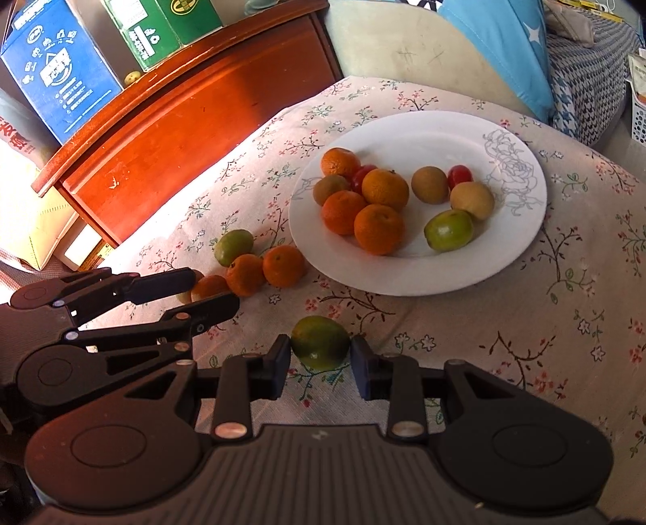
### Could you figure out which of pixel <280, 352> and pixel <462, 269> is farther away?
pixel <462, 269>

### For my depth test, please say which of pixel <181, 322> and pixel <498, 148> is the farther object.
pixel <498, 148>

### i need the depth for pixel <372, 210>
Round it. Spell it out.
eighteen centimetres

### Would you say pixel <280, 439> or pixel <302, 36> is farther from the camera?
pixel <302, 36>

### How far off is pixel <462, 269> from pixel <498, 148>? Round it. Spell it out.
twelve centimetres

